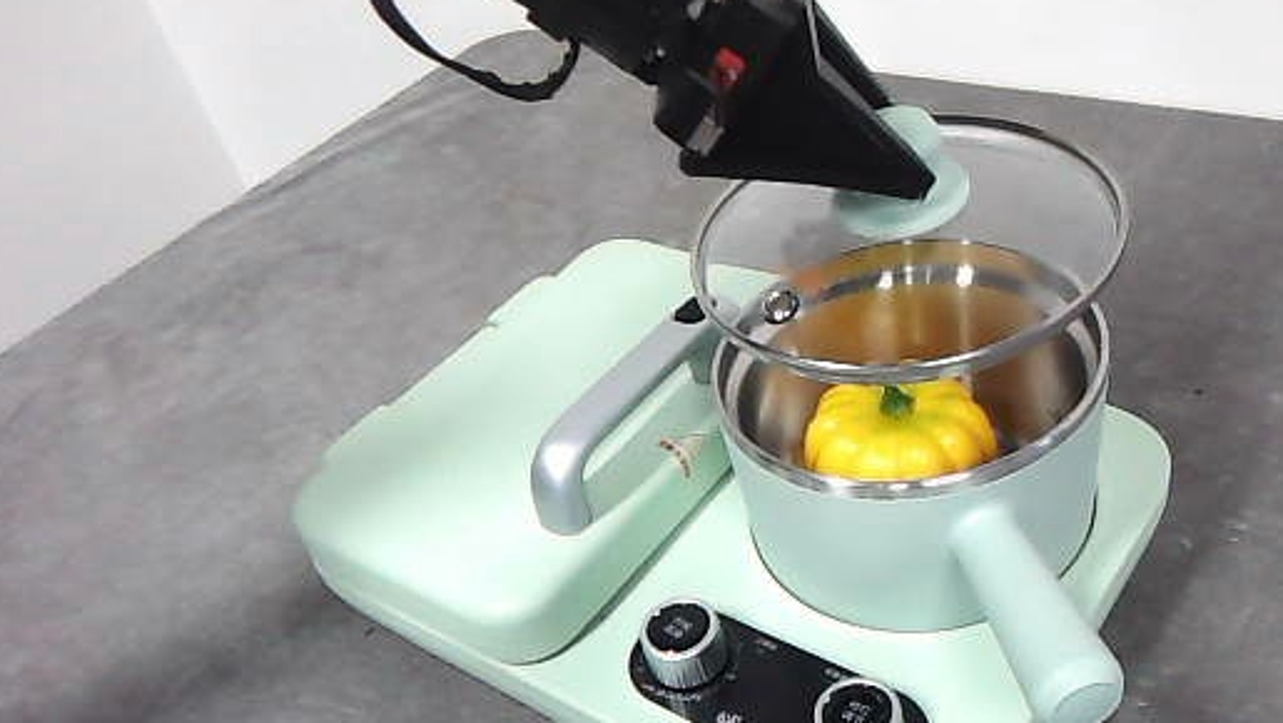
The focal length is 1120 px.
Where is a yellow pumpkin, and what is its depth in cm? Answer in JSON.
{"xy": [903, 432], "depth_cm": 46.8}
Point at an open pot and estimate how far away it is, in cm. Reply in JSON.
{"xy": [903, 552], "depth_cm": 42.4}
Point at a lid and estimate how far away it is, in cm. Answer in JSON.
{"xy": [915, 210], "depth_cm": 43.9}
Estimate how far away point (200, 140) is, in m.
1.527
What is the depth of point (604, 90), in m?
1.000
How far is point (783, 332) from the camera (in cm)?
43.7
